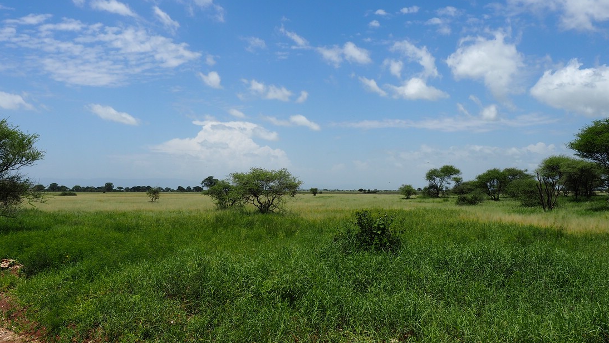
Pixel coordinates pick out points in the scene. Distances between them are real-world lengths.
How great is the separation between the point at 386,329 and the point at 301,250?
4.47 m

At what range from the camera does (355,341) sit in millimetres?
4533

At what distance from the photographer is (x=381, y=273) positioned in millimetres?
6924

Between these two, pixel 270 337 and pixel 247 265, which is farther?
pixel 247 265

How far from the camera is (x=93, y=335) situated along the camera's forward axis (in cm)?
514

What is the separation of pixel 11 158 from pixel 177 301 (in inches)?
565

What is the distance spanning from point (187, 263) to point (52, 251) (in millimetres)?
4766

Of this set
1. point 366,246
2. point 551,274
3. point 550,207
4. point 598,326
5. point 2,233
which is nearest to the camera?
point 598,326

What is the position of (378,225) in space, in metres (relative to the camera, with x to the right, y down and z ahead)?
(2.14, 1.57, 9.15)

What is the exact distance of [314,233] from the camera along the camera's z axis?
40.8 feet

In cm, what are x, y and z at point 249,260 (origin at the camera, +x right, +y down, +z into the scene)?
(-131, 212, 762)

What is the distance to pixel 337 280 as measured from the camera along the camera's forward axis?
6.50 metres

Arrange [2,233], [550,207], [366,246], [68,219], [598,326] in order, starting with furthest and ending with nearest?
[550,207] → [68,219] → [2,233] → [366,246] → [598,326]

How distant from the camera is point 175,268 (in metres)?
6.94

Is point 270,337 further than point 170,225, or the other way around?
point 170,225

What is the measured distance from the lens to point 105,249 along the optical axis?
956cm

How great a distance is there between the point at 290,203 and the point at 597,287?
31.0 metres

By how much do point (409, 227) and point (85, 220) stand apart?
1631 centimetres

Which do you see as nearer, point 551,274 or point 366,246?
point 551,274

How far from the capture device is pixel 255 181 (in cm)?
2228

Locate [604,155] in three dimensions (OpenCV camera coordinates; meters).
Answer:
(21.63, -1.12, 22.68)

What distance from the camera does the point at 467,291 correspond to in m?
6.09

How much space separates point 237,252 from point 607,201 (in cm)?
3539
